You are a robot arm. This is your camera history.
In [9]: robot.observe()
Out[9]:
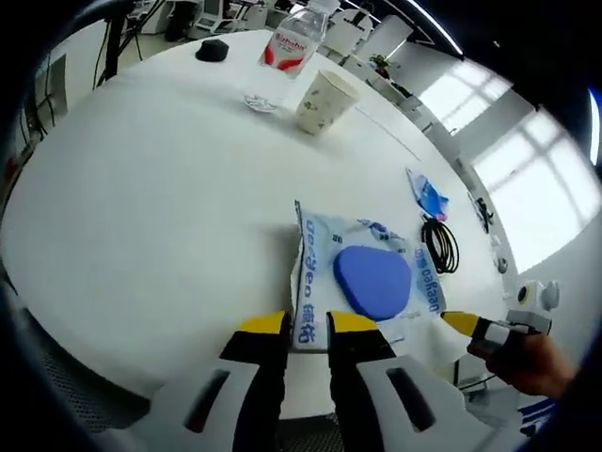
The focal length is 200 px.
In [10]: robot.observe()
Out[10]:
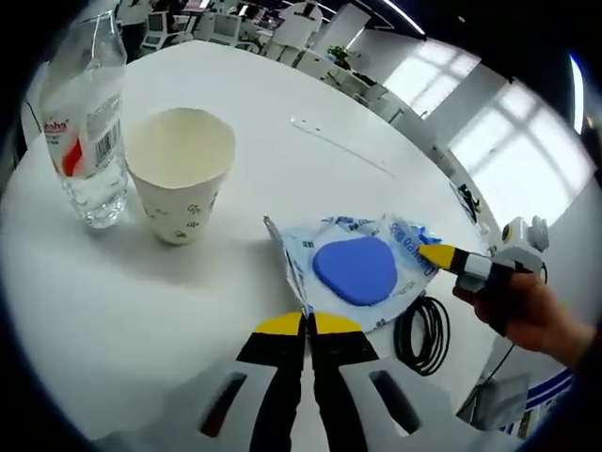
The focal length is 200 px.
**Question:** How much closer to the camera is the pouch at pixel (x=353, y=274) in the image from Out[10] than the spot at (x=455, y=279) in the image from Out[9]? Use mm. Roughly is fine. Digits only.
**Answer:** 151

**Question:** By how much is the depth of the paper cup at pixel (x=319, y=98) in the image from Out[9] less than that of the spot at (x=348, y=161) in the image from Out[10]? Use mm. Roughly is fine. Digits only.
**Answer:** 147

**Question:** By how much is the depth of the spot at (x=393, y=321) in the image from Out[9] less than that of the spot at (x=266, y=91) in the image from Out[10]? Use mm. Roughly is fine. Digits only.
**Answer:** 196

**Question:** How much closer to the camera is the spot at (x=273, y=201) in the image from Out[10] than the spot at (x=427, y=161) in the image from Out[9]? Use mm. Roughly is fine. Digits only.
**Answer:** 412

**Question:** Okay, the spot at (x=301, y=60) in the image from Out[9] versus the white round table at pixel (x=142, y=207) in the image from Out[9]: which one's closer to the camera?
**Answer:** white round table at pixel (x=142, y=207) in the image from Out[9]

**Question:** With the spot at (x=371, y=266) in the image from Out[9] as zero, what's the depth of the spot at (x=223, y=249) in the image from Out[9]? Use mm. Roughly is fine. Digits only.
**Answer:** -48

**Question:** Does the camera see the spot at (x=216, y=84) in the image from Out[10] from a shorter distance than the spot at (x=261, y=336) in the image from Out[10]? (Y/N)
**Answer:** N

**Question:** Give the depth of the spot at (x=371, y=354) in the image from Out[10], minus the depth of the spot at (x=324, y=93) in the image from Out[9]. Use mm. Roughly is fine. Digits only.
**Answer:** -133

